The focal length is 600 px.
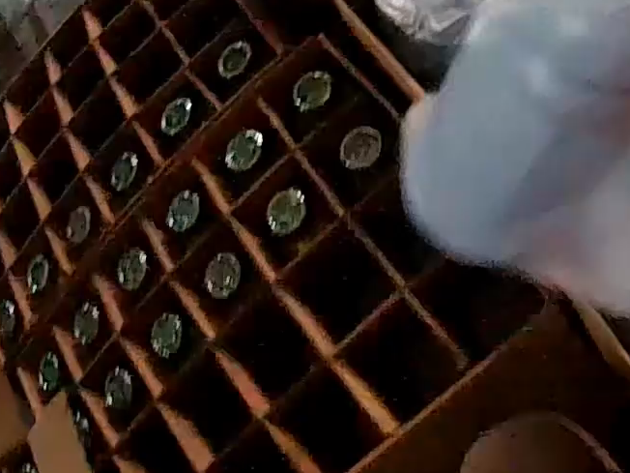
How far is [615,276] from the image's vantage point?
417 mm

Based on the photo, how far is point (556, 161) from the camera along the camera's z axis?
1.160 feet

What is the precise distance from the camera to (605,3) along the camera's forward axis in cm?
24.4

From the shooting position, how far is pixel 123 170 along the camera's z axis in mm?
840

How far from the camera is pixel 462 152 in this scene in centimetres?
39.4

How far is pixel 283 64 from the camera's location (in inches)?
30.29
